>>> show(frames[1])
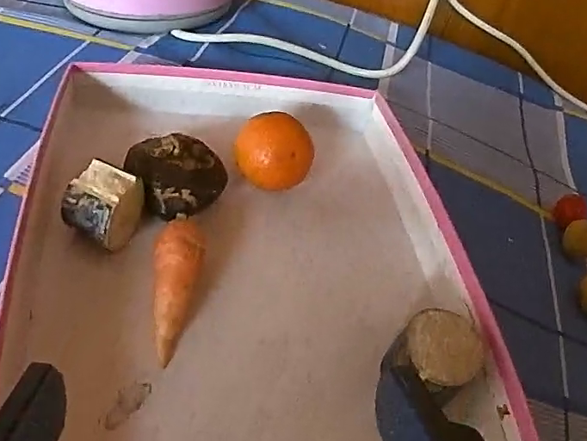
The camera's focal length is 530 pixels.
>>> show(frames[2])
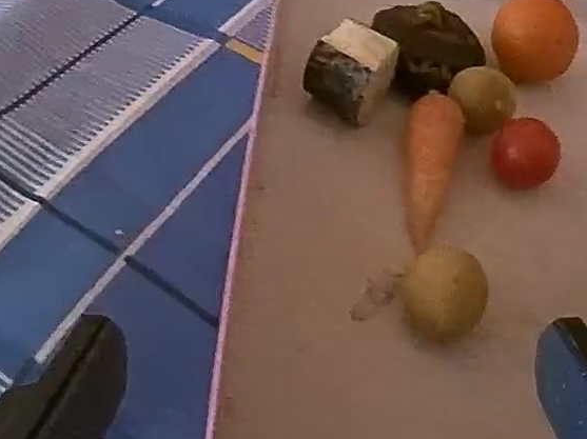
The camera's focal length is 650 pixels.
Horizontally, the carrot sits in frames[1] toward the left.
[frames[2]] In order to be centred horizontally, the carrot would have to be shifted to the left.
